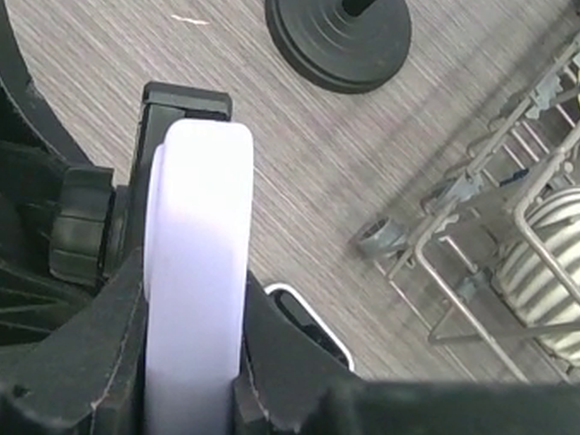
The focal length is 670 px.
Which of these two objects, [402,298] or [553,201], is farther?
[402,298]

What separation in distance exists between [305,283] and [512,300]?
0.386 ft

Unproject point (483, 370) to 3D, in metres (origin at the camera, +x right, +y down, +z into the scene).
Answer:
(0.127, 0.101, 0.468)

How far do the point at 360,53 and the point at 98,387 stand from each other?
1.358 feet

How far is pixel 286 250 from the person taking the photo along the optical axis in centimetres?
42.2

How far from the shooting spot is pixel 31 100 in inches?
7.26

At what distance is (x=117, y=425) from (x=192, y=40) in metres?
0.39

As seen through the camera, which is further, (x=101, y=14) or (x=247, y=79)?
(x=247, y=79)

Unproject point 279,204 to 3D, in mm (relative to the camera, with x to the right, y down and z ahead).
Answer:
(-7, -8, 427)

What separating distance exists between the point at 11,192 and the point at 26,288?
1.20 inches

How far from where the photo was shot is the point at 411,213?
472 millimetres

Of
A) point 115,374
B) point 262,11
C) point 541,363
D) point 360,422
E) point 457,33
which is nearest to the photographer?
point 360,422

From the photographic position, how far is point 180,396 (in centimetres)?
8.4

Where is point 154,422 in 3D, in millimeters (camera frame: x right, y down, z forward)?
(-17, 26, 84)

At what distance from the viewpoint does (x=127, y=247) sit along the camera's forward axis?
6.42 inches

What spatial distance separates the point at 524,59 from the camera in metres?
0.56

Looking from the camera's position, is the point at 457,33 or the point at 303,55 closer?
the point at 303,55

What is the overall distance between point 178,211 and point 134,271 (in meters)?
0.04

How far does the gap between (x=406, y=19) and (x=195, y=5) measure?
154mm

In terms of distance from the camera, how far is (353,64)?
0.46 meters

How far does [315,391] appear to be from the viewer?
77 mm

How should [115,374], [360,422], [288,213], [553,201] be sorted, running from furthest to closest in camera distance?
1. [288,213]
2. [553,201]
3. [115,374]
4. [360,422]

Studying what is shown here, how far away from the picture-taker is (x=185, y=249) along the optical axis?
0.283ft
